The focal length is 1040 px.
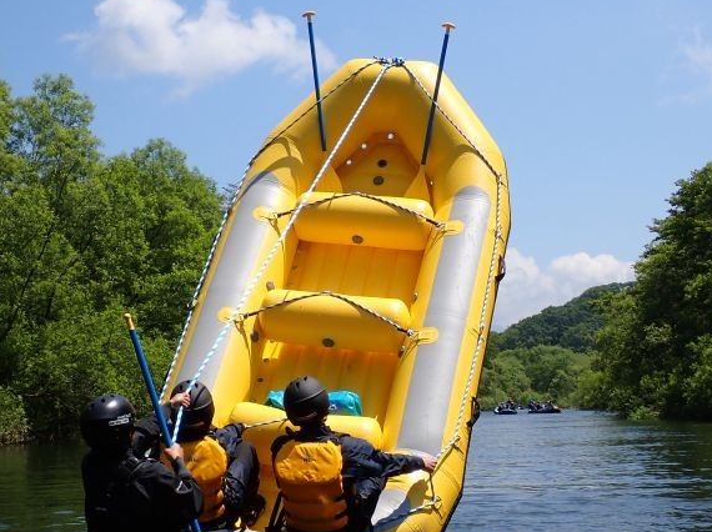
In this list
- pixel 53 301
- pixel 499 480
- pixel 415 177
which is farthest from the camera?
pixel 53 301

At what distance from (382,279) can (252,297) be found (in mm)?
1165

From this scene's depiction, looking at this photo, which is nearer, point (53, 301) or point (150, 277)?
point (53, 301)

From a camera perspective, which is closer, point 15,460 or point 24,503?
point 24,503

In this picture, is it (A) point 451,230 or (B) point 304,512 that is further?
(A) point 451,230

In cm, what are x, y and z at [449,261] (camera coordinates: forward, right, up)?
(702, 62, 3)

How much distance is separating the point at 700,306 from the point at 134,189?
19689 millimetres

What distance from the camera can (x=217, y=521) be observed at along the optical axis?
5.25m

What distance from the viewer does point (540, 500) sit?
8886 mm

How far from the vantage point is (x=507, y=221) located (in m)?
7.69

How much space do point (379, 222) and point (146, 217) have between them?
2175cm

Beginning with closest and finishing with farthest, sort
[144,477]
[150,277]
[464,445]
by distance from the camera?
[144,477]
[464,445]
[150,277]

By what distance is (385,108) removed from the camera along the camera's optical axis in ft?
26.9

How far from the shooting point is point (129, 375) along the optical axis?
22492 millimetres

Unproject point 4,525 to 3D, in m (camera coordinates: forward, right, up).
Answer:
(7.44, -2.54, -1.87)

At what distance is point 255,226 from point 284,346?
0.86m

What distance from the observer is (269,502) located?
608 centimetres

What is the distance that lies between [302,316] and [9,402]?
15.0 m

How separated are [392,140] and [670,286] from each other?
31.8 m

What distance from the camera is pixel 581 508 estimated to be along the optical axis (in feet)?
26.7

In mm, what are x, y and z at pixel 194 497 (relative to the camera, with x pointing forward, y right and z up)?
(4558, -710, -1017)

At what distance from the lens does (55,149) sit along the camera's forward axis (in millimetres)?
25869

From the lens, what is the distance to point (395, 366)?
23.4ft
